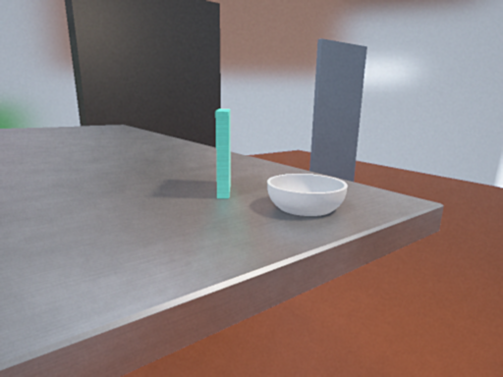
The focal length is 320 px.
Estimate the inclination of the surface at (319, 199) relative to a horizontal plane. 83°
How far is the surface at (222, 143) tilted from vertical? 0°
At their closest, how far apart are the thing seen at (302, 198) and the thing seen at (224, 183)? 3.9 cm
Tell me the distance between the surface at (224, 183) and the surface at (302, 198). 8.7 cm
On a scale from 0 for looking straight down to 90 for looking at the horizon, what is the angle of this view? 75°
